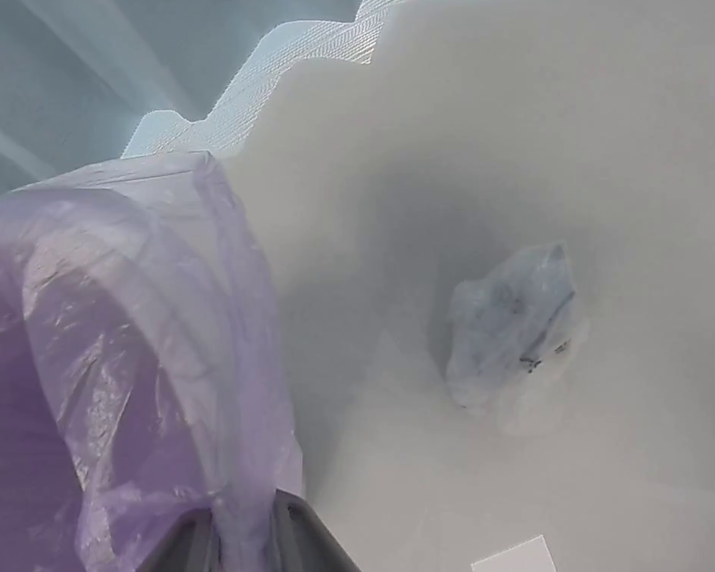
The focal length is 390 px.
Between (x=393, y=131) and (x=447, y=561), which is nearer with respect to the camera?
(x=447, y=561)

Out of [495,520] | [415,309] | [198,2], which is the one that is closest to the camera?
[495,520]

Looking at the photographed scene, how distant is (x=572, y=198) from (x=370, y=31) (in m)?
0.313

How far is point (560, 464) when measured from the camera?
0.815 feet

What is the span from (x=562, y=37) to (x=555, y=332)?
351 millimetres

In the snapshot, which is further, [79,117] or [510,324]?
[79,117]

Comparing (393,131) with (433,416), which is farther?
(393,131)

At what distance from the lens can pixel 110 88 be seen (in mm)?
425

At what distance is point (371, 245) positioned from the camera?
0.345 meters

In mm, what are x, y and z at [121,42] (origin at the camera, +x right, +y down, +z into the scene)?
(-242, -278, 339)

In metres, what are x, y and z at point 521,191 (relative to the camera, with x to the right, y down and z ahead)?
(0.139, -0.078, 0.327)

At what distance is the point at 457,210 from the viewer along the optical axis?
0.335 meters

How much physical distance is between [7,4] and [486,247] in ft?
1.817

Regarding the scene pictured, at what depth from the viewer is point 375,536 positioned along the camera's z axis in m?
0.258

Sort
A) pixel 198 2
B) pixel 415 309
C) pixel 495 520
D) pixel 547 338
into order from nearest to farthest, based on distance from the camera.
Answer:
pixel 547 338, pixel 495 520, pixel 415 309, pixel 198 2

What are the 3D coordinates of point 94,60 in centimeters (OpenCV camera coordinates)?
(-31.2, -29.8, 38.2)

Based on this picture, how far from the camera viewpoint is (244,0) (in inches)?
16.53

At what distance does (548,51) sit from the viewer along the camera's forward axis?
1.215ft

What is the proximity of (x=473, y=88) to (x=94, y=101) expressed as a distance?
457 millimetres

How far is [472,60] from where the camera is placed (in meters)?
0.390

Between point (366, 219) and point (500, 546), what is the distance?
0.277 m

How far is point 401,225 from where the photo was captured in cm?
34.4

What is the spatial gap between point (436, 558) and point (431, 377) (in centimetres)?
12.9
